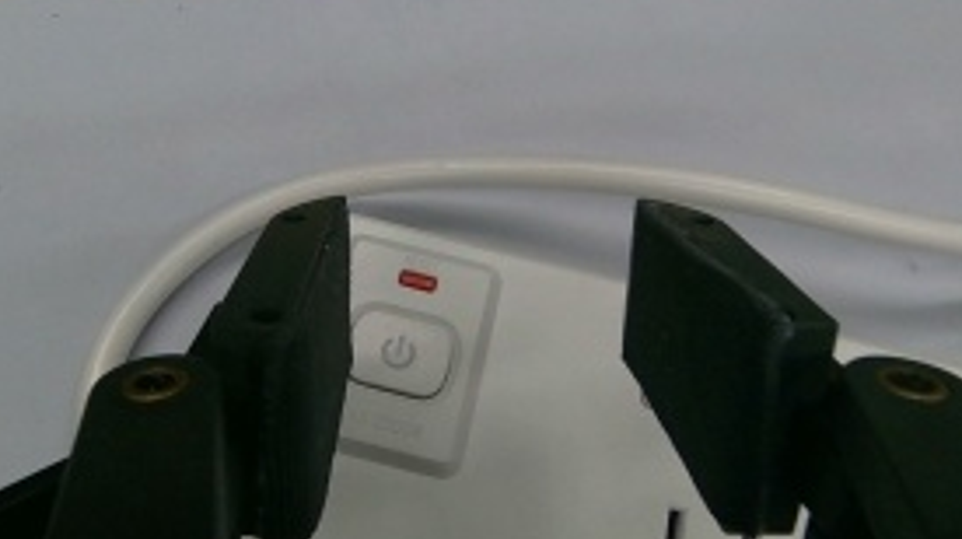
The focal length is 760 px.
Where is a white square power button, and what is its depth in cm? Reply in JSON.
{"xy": [421, 288], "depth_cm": 13.6}
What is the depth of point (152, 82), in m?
0.180
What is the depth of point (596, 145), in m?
0.181
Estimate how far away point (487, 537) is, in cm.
12.3
